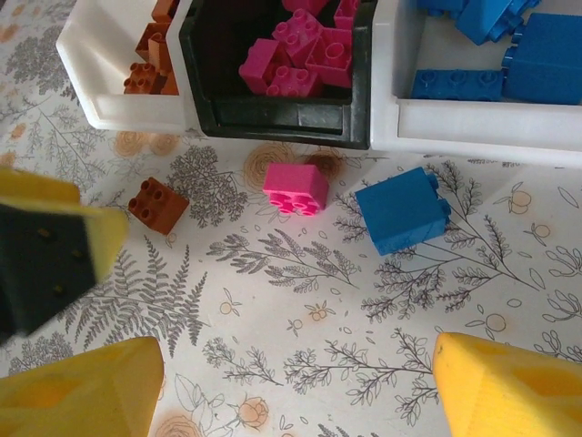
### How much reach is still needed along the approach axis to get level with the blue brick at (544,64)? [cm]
13

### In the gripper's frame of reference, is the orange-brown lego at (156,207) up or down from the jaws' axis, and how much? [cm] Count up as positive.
-3

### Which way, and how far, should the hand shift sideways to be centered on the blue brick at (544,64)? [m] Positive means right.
+0.13

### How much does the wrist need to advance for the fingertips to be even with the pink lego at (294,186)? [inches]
5

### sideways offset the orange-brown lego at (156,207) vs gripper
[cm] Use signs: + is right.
-10

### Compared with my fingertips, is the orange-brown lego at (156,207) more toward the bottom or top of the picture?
top

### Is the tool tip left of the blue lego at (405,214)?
yep

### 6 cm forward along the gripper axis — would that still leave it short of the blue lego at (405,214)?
yep

